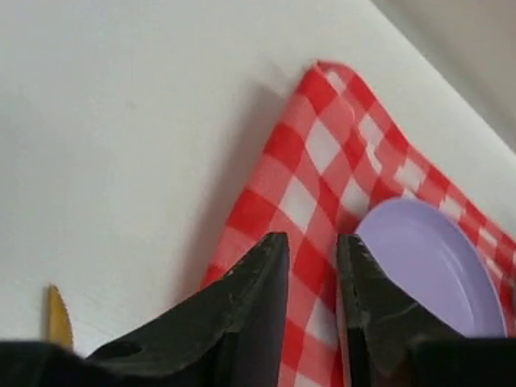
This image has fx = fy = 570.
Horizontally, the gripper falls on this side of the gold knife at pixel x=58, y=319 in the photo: right
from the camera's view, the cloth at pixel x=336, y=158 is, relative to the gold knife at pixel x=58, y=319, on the right.
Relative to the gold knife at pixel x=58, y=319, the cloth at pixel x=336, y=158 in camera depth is farther.
